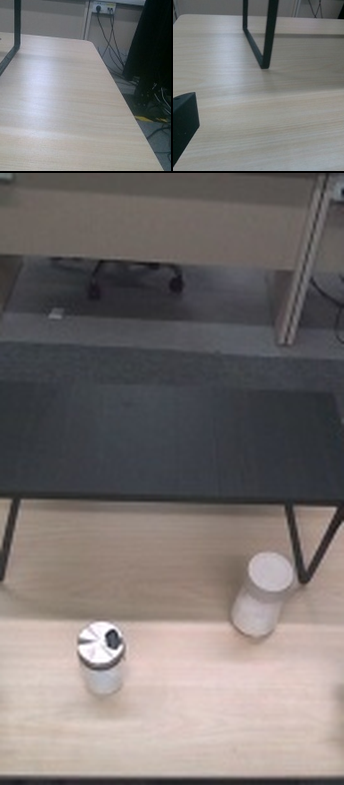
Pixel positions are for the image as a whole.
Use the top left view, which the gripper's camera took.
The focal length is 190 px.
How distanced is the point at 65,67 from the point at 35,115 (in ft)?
0.577

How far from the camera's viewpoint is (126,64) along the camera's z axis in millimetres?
1445

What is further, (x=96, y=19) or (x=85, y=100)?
(x=96, y=19)

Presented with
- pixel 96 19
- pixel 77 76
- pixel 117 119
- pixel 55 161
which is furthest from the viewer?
pixel 96 19

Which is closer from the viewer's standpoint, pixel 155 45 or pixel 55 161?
pixel 55 161

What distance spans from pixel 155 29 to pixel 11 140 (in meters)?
1.289

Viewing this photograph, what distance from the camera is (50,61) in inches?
15.87

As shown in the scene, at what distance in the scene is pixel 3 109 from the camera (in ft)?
0.744

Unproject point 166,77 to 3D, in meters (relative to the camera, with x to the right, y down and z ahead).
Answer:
(0.514, -0.053, 1.352)

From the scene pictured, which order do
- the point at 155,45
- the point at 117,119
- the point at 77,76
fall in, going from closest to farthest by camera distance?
the point at 117,119, the point at 77,76, the point at 155,45

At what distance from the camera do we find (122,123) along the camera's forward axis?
248 mm

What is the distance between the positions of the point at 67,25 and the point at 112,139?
4.826ft

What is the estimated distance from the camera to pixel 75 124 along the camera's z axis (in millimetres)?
226

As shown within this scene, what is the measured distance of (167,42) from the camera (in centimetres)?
126.4

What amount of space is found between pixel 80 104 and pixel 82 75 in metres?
0.106

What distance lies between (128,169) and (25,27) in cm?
157.2

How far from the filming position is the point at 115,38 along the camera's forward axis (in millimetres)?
1642

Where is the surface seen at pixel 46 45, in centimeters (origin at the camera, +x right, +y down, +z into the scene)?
(-10.4, -10.8, 51.3)

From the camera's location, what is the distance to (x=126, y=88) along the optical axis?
4.971 ft

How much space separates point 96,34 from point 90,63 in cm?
124.6

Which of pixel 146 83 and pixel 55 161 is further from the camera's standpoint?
pixel 146 83

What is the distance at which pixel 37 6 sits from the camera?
1.497 meters

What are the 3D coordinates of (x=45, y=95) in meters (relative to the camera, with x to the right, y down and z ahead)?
(-0.057, 0.015, 0.276)
